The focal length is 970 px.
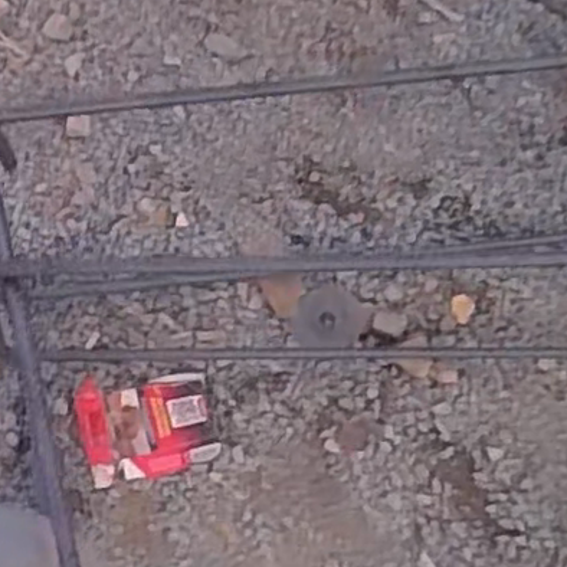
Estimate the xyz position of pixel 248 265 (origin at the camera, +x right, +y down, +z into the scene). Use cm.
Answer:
(-3.3, -1.7, 90.7)

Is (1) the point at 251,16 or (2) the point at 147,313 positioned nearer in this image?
(2) the point at 147,313

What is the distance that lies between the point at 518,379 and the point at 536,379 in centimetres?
1.7

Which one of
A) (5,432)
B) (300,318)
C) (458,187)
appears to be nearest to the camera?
(5,432)

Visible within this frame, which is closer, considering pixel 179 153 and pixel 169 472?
pixel 169 472

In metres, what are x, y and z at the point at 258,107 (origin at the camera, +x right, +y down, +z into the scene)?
(-0.026, -0.180, 0.995)

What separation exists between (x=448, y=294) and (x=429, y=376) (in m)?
0.091

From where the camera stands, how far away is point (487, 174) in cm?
101.0

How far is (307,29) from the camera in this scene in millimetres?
1078

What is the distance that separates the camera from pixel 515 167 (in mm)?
1017

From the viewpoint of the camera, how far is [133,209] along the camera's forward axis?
910mm

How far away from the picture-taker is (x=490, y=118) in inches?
41.41

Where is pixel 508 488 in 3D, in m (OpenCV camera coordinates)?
(0.190, 0.174, 0.846)

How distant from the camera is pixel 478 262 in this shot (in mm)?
947

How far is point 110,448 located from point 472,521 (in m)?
0.307

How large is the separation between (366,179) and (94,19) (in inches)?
13.17

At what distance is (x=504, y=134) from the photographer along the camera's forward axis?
1.041 meters

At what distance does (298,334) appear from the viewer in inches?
34.79

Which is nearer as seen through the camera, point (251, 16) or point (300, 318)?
point (300, 318)

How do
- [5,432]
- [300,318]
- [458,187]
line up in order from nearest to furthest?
1. [5,432]
2. [300,318]
3. [458,187]

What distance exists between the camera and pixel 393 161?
100.3cm

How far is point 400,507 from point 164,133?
422 mm

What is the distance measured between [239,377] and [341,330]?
0.105 meters
